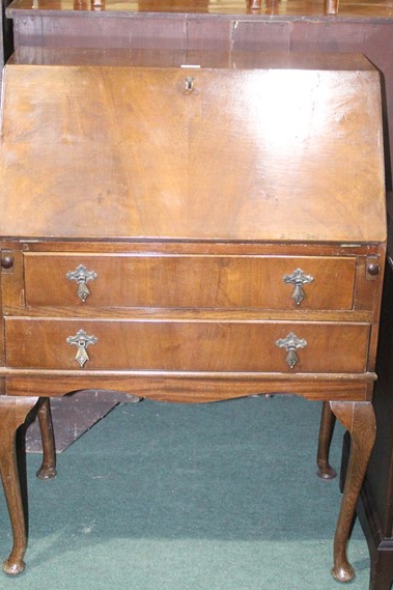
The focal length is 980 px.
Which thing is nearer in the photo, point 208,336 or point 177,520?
point 208,336

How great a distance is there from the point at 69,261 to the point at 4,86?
0.43 m

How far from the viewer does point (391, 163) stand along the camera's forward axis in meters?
2.77

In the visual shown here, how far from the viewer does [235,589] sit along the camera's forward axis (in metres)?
2.53

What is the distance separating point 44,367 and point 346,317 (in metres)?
0.72

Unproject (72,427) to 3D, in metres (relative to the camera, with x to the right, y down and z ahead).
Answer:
(-0.40, 0.43, 3.18)

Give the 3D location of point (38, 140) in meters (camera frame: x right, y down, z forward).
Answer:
(-0.36, -0.35, 2.22)

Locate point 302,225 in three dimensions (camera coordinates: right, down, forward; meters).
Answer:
(0.24, -0.16, 2.22)

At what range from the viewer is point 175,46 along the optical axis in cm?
263

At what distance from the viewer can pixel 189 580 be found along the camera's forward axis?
101 inches

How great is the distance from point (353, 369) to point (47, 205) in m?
0.81

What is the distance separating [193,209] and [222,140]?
0.59ft

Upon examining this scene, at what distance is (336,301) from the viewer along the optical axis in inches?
89.3

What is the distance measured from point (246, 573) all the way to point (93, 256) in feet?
3.20

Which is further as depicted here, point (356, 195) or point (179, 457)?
point (179, 457)

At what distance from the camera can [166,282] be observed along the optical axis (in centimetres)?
225

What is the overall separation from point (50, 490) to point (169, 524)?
0.40 m

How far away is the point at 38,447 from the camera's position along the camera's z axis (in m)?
3.15

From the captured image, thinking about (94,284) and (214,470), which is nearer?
(94,284)

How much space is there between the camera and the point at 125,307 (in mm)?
2267

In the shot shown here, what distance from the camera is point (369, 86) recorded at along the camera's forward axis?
227 centimetres
